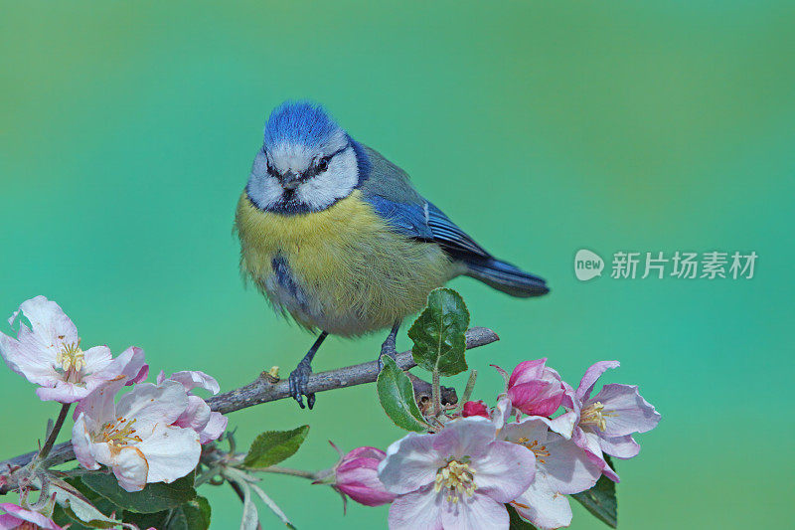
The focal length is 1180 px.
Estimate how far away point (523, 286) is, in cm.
48.3
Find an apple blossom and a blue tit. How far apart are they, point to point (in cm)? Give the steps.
Apple blossom: pixel (136, 434), depth ≈ 30.4 cm
Blue tit: pixel (349, 236), depth ≈ 42.7 cm
Offset in the image plane ≈ 7.3 cm
Depth offset = 42.7 - 30.4 = 12.3 cm
Distance = sqrt(offset in the image plane^2 + depth offset^2) = sqrt(7.3^2 + 12.3^2) = 14.3 cm
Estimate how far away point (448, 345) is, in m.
0.302
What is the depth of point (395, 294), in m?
0.433
